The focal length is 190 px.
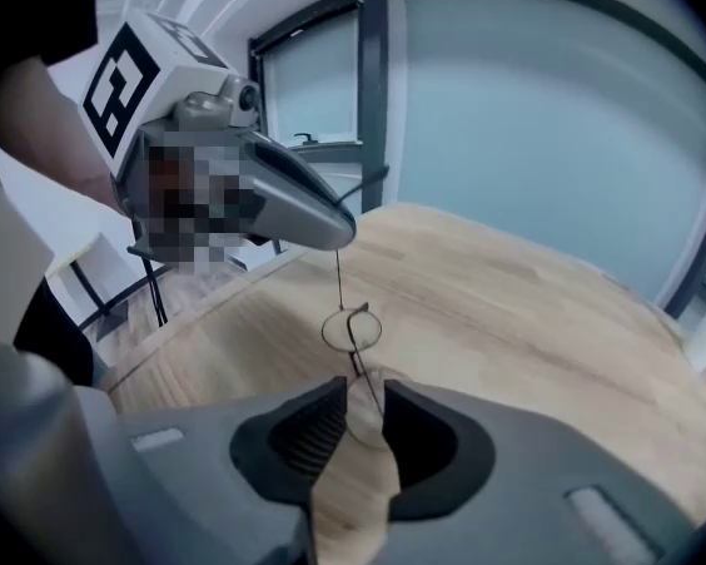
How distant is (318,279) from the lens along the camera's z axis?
237mm

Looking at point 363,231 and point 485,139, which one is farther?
point 485,139

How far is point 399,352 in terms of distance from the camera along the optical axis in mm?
161

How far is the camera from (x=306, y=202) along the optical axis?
109mm

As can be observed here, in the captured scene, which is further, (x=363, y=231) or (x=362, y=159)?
(x=362, y=159)

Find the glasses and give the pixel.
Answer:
[351,330]

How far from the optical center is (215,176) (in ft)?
0.253

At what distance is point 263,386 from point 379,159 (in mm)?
1001

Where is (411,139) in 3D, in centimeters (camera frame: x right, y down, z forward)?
(26.9, -67.2, 75.9)

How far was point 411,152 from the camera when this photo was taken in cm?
79.2

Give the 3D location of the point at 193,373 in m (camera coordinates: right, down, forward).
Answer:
(-0.141, 0.079, 0.129)

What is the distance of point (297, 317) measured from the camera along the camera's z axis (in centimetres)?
18.8

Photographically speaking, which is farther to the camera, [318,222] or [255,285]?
[255,285]

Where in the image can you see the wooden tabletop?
(558, 323)

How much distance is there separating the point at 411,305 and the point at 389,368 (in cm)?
8.4

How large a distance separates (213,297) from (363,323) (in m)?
0.186

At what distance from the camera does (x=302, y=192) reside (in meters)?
0.112

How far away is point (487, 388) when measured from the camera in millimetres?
129

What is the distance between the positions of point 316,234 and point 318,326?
0.311 ft
